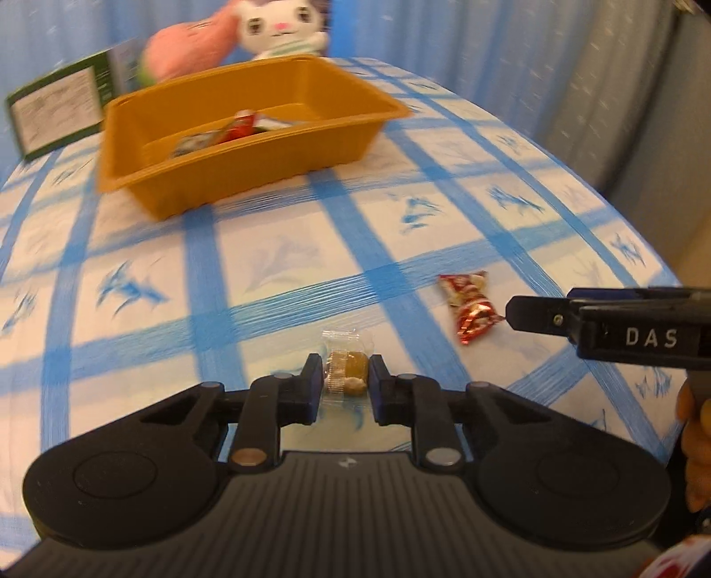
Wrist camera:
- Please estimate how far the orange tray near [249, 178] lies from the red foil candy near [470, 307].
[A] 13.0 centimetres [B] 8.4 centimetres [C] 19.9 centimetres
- C
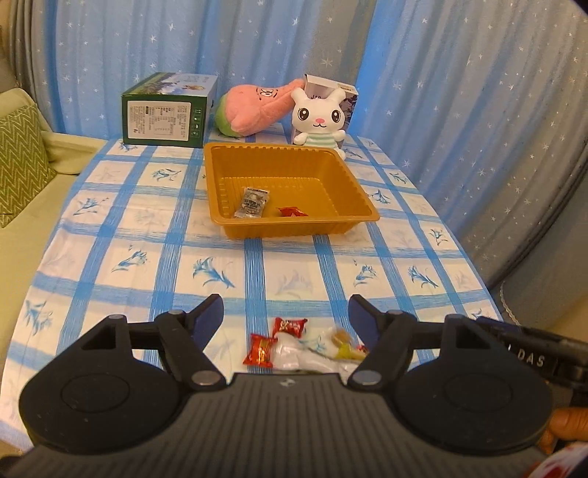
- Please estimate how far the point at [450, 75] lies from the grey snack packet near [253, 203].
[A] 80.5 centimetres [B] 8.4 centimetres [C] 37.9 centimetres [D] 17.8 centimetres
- A
